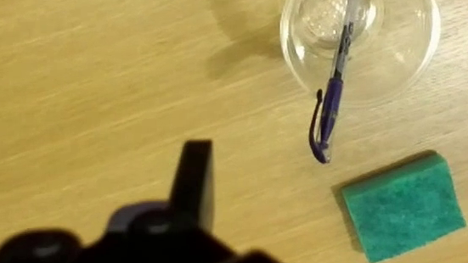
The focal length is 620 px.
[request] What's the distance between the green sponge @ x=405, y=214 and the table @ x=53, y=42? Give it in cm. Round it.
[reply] about 28 cm
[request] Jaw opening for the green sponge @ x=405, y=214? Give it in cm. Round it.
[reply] about 8 cm
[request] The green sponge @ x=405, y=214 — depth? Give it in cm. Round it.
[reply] about 47 cm
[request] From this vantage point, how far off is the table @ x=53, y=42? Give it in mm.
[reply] about 419 mm
